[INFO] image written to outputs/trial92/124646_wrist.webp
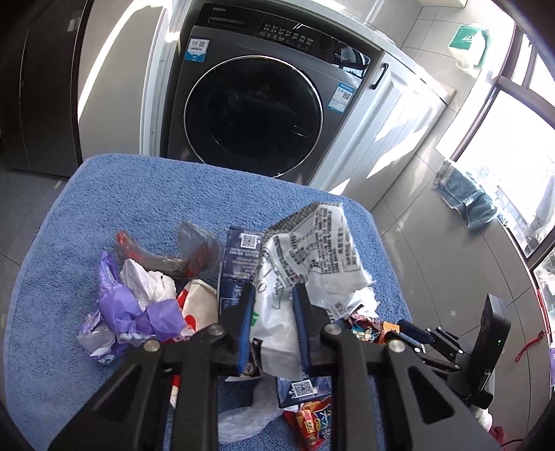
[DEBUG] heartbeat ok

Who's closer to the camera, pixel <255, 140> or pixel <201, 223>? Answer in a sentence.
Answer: It looks like pixel <201, 223> is nearer.
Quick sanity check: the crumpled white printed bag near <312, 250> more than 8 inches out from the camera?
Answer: no
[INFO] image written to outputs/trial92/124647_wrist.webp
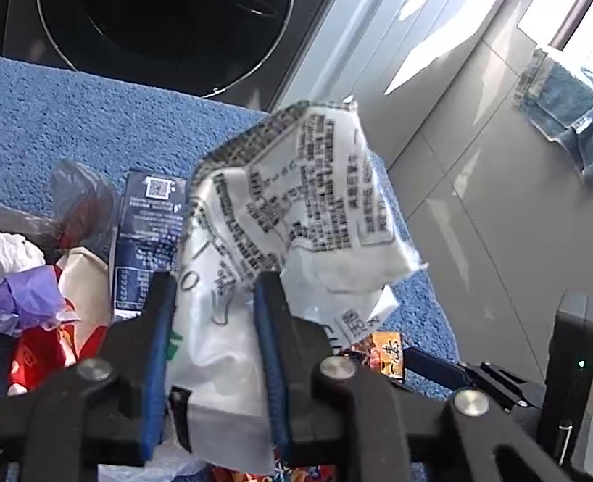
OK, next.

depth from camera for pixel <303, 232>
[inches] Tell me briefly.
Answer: Somewhere near 4.7 inches.
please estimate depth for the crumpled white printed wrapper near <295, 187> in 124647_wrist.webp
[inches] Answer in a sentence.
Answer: That's 4.7 inches.
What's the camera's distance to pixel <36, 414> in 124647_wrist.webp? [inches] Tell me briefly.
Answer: 2.4 inches or so.
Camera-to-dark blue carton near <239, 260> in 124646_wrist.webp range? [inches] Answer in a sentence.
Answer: The camera is 6.9 inches from the dark blue carton near <239, 260> in 124646_wrist.webp.
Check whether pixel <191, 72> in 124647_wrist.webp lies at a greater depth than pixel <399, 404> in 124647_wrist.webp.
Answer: yes
